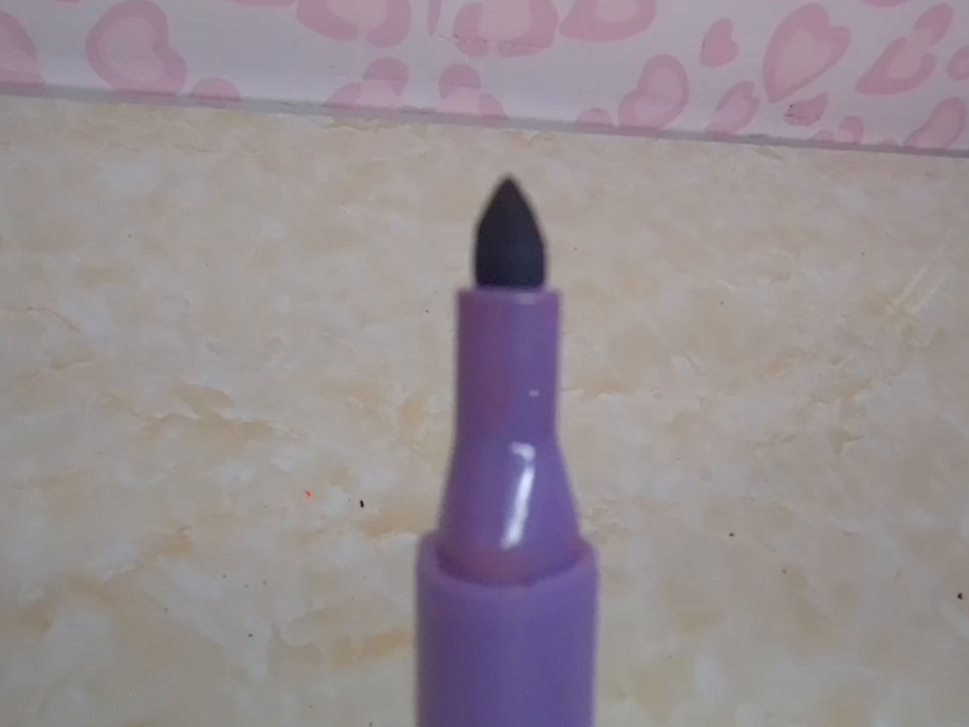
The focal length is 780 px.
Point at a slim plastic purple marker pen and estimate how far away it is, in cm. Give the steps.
Location: (509, 567)
Endpoints: (417, 623), (594, 623)
Apparent size = 594 - 417 = 177 px
Real size ≈ 1.3 cm
Depth = focal length · real size / apparent size = 780 · 1.3 / 177 = 5.7 cm
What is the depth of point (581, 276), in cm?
48.7
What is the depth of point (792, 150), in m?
0.64
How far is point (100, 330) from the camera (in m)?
0.38
